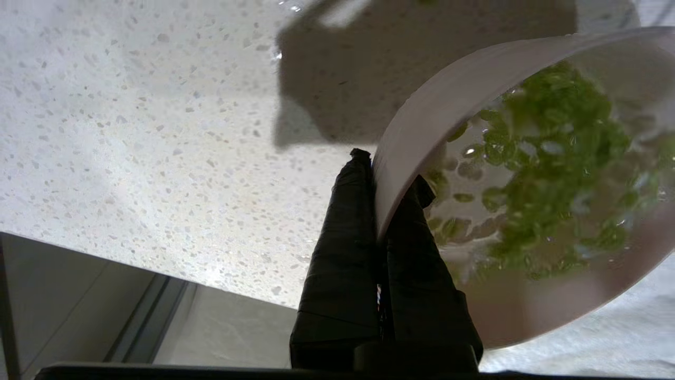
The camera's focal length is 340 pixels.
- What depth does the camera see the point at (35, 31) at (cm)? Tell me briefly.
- Measured from the camera, the point at (35, 31) is 14.3cm away.
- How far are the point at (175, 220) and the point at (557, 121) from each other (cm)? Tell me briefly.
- The point at (557, 121) lies at a distance from the point at (175, 220) of about 19.8cm.
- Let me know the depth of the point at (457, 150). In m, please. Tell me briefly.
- The point at (457, 150) is at a depth of 0.146m.
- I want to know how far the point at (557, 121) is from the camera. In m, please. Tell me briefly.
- The distance between the lens and the point at (557, 121) is 0.136m.
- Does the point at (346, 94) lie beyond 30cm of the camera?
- nope
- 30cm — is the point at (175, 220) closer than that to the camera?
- yep
